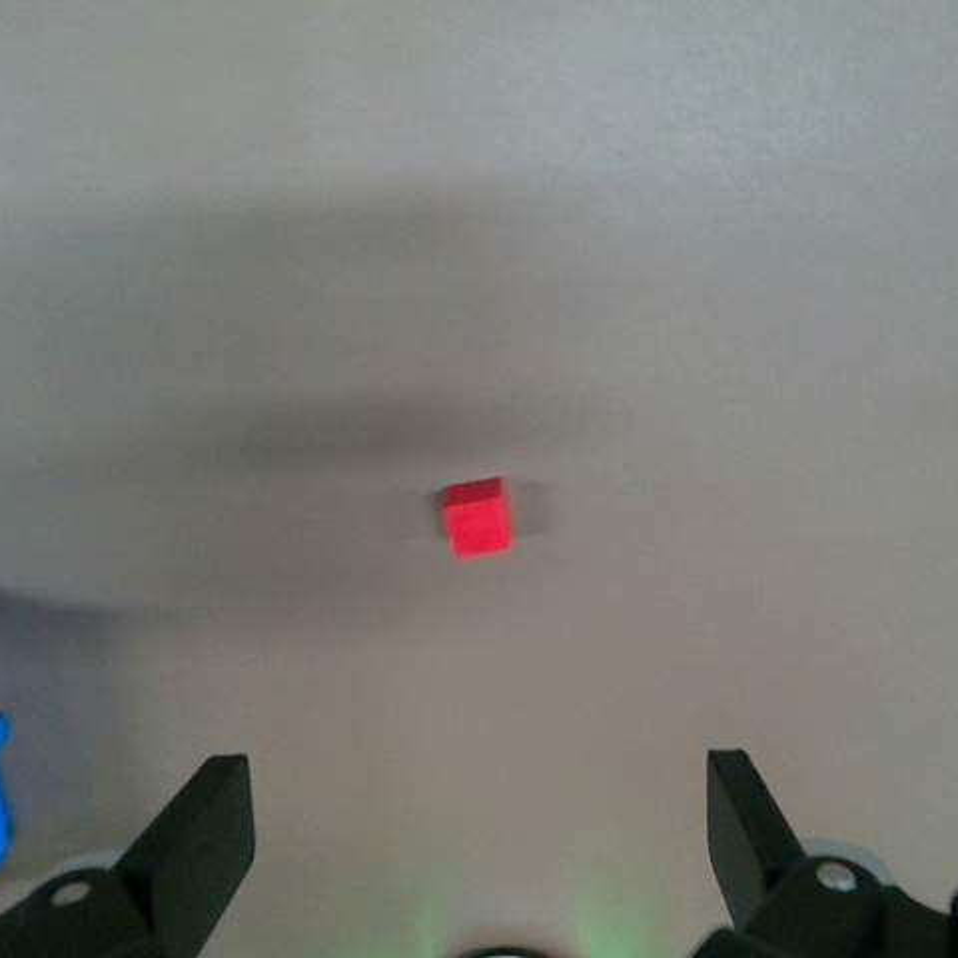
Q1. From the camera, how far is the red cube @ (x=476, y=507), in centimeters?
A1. 47.2

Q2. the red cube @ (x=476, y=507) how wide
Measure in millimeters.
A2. 38

